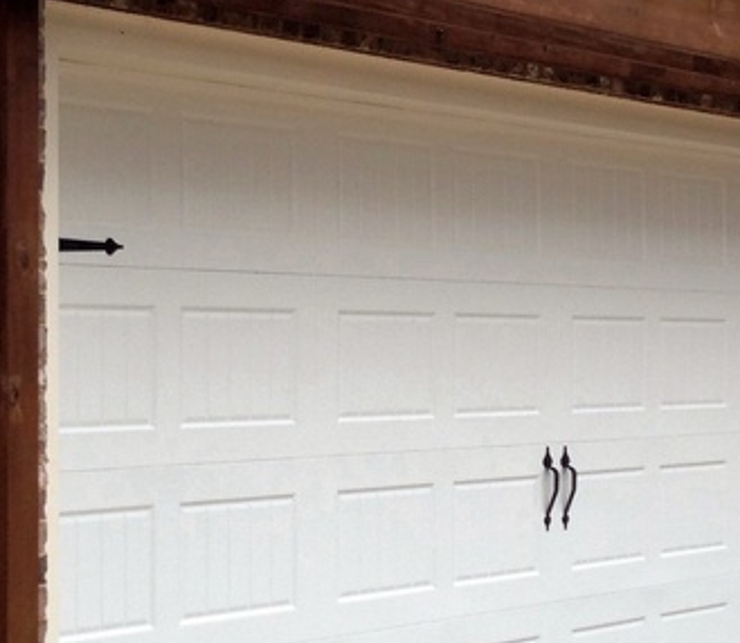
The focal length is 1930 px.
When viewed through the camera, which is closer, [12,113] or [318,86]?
[12,113]

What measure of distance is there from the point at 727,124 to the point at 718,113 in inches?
7.6

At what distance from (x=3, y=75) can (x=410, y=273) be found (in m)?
2.33

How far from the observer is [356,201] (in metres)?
6.55

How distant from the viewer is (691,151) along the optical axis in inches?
310

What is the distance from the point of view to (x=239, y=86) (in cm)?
600

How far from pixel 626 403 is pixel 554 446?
0.51m

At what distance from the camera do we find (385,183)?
665cm

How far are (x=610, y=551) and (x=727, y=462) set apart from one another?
0.90 metres

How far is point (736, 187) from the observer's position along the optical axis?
8.28 m

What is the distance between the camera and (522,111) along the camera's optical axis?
700 centimetres

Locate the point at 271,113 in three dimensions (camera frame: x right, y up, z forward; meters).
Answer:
(-0.31, 0.66, 6.23)

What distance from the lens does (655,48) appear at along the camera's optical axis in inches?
231

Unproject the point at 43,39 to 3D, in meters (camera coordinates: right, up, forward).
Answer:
(-0.89, 0.77, 5.35)

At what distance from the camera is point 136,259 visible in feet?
19.0

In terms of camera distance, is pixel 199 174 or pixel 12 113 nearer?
pixel 12 113

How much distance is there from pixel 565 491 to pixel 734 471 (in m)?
1.22

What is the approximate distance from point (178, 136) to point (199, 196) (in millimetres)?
196

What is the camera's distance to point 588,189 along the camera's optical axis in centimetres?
751

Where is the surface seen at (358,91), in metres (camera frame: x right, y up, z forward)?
(-0.03, 0.75, 6.34)
